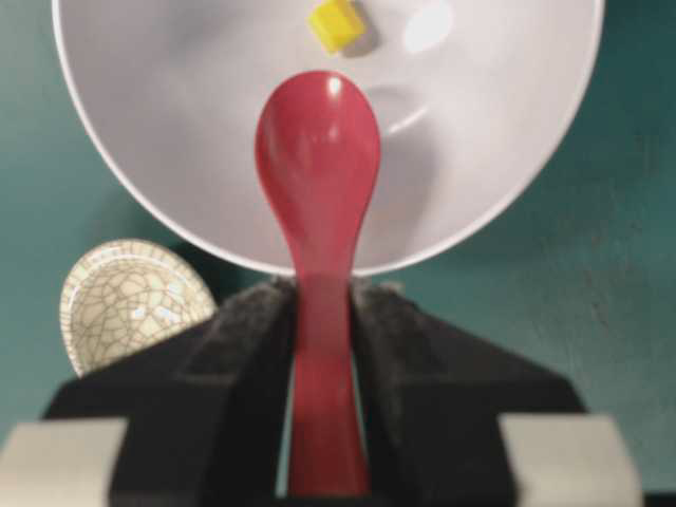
Prompt: How far away does the spot at (257, 100) sit from the point where this was shot?
Response: 259 mm

Prompt: Depth reading at the spot at (180, 35)?
Response: 236 mm

Prompt: What's the distance to the spot at (578, 55) from the camera position?
Response: 201 mm

Prompt: Can you tell how much farther the camera is from the spot at (164, 296) than from the spot at (113, 115)?
Response: 80 mm

Prompt: depth of the spot at (130, 43)
Response: 222 mm

Prompt: depth of the spot at (274, 21)
Response: 254 mm

